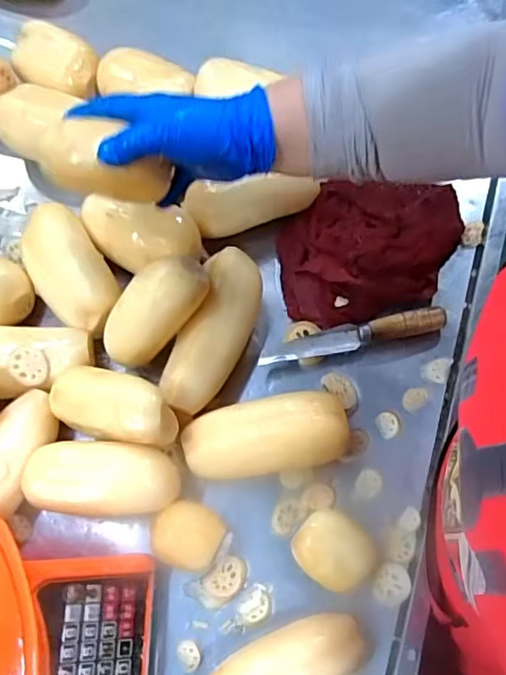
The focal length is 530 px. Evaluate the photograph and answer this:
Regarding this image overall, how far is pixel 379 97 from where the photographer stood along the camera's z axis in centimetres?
42.9

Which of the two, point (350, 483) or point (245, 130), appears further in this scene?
point (350, 483)

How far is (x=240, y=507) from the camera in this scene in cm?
52.8

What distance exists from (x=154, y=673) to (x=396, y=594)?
0.25m

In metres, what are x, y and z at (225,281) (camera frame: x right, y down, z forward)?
(-0.024, -0.047, 0.557)

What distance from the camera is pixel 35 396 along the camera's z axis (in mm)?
546

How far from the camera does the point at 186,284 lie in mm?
513

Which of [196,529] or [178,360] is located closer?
[196,529]

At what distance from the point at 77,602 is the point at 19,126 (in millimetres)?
509

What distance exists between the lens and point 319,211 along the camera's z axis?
632 millimetres

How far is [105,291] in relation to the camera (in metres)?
0.58

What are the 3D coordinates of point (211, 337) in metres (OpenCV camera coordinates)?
(-0.038, 0.007, 0.536)

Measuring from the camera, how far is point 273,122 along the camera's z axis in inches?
17.97

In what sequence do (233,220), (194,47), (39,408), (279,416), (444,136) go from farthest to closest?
(194,47), (233,220), (39,408), (279,416), (444,136)

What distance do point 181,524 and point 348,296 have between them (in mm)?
297

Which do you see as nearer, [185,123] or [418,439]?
[185,123]

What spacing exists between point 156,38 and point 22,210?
0.27 m

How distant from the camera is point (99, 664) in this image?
42.1 cm

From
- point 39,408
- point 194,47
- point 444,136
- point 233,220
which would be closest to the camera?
point 444,136

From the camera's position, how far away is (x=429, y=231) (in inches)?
24.16

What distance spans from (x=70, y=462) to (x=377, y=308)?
0.35m

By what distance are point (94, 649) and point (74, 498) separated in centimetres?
13.3

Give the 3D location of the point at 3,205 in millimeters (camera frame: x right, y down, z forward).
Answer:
(-285, -139, 698)
